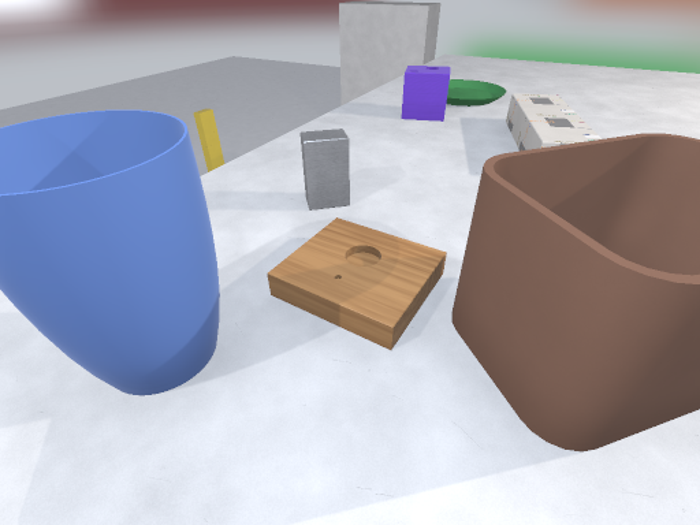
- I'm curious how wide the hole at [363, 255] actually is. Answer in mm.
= 27
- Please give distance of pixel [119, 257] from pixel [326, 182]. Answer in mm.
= 238
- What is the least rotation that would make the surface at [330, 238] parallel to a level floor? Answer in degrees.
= 0
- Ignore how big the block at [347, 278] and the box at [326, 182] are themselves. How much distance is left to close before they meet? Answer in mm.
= 53
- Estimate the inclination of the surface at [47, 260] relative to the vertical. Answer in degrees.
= 1
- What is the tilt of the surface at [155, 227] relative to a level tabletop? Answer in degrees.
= 89
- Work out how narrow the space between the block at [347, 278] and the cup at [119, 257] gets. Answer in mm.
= 39
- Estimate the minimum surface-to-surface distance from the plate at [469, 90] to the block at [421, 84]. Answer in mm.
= 23
